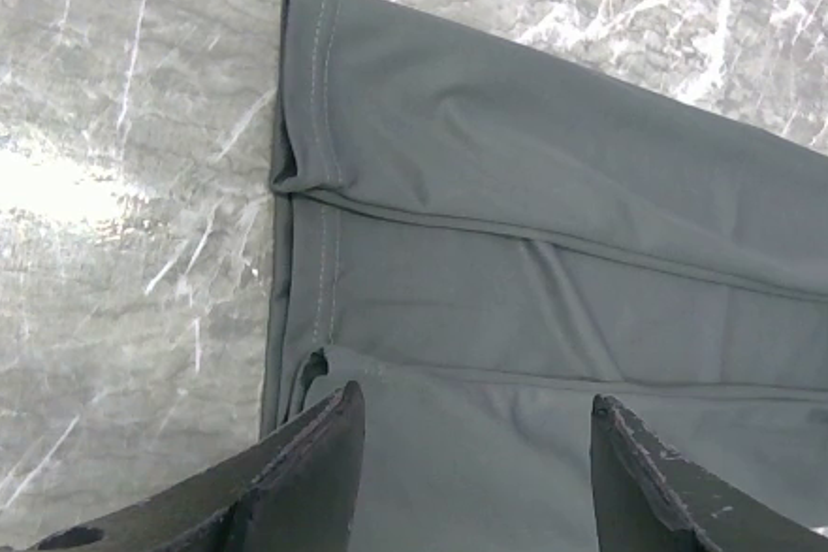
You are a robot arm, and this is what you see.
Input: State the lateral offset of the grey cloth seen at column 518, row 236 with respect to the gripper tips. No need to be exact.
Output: Right 10 mm
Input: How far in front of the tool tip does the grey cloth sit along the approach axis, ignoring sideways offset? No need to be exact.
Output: Roughly 166 mm
